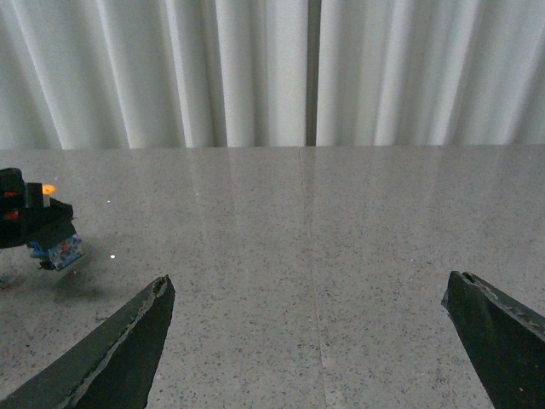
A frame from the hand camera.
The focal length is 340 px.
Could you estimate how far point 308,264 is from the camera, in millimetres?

358 millimetres.

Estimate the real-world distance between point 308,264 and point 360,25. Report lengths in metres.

0.443 metres.

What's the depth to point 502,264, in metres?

0.351 metres.

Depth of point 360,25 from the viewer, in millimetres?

574 millimetres.

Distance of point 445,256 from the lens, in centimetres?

36.3 centimetres.

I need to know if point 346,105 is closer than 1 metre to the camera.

Yep.

